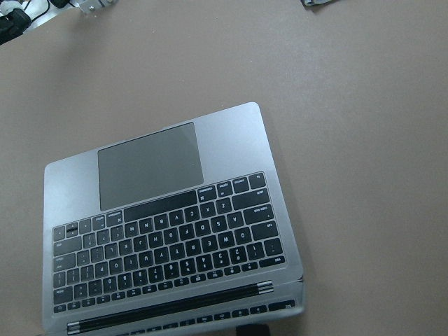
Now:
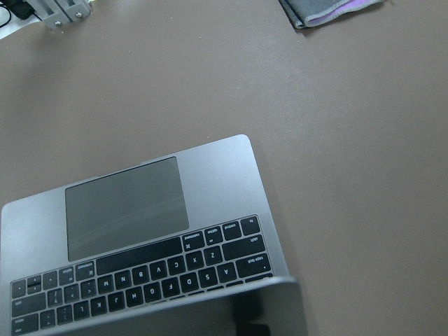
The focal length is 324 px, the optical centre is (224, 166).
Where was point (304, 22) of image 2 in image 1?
[313, 0]
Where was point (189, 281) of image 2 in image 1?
[202, 227]
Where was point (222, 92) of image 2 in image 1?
[236, 65]
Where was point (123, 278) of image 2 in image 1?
[146, 225]
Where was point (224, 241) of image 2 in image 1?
[233, 193]
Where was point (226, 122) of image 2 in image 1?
[239, 92]
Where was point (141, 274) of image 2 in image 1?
[161, 221]
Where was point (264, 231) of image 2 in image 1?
[269, 185]
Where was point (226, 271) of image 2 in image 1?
[235, 219]
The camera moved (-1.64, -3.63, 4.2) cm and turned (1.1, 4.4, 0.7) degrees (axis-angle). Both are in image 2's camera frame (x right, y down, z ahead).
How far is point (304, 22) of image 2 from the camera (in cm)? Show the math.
In image 1: (313, 0)
Lens distortion: small
Without the rotation = (313, 0) rotated by (-1.1, -4.4, -0.7) degrees = (284, 10)
Disparity in x = 284 - 304 = -20 px
Pixels from centre = 284 - 224 = 60 px
Depth = (focal length * move right - pixels from centre * move ahead) / disparity = (324 * (-1.64) - 60 * 4.2) / (-20) = (-531.36 - 252) / (-20) = -783.36 / (-20) = 39.2 cm
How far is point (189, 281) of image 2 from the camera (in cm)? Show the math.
In image 1: (202, 227)
Lens distortion: small
Without the rotation = (202, 227) rotated by (-1.1, -4.4, -0.7) degrees = (177, 234)
Disparity in y = 234 - 281 = -47 px
Pixels from centre = 234 - 166 = 68 px
Depth = (focal length * move down - pixels from centre * move ahead) / disparity = (324 * (-3.63) - 68 * 4.2) / (-47) = (-1176.12 - 285.6) / (-47) = -1461.72 / (-47) = 31.1 cm
